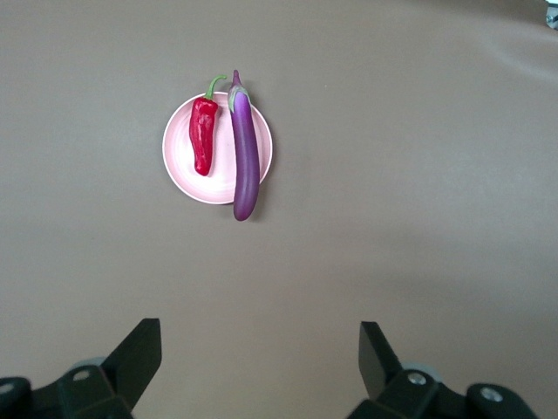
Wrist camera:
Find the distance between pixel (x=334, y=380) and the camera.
Pixel (x=334, y=380) sits about 65.5 centimeters away.

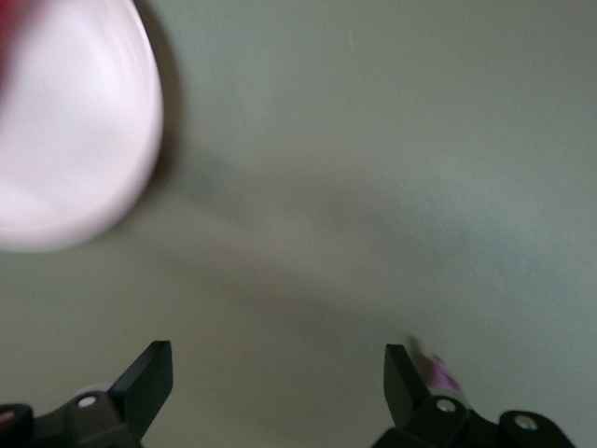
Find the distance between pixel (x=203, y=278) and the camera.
Pixel (x=203, y=278) sits about 27.8 centimeters away.

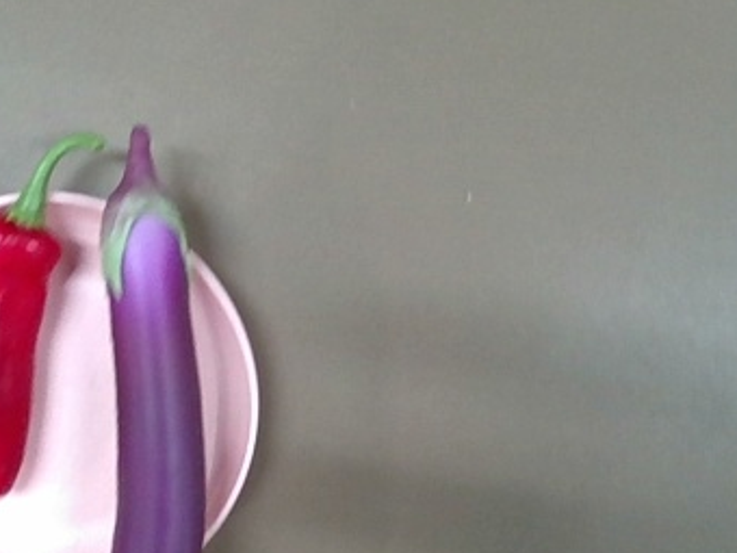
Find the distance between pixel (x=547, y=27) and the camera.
Pixel (x=547, y=27) sits about 43.2 centimeters away.

